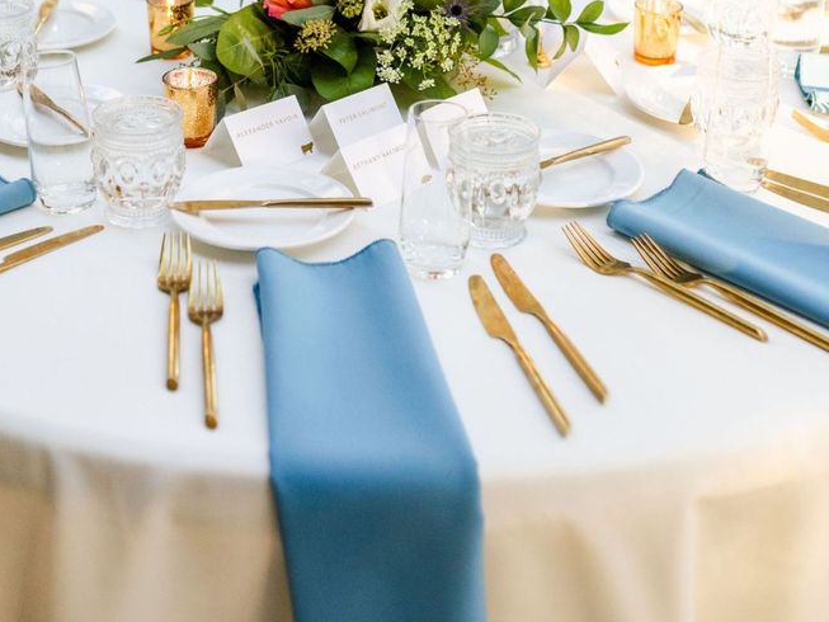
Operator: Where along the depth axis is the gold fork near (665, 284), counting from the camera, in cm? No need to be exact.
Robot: About 162 cm
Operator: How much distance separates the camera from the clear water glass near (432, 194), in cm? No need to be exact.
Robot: About 164 cm
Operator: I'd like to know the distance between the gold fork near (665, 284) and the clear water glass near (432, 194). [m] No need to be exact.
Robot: About 0.21 m
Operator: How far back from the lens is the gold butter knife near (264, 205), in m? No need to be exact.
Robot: About 1.69 m
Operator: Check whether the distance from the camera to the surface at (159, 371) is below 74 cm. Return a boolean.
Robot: False
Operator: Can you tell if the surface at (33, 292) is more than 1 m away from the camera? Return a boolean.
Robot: True
